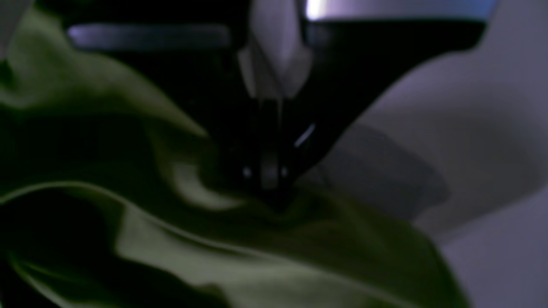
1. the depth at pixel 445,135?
Around 9.7 centimetres.
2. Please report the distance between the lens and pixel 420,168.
Around 10.1 centimetres.
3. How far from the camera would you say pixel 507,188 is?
Around 9.6 centimetres.
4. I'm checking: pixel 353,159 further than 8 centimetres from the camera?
Yes.
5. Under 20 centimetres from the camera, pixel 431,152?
Yes.
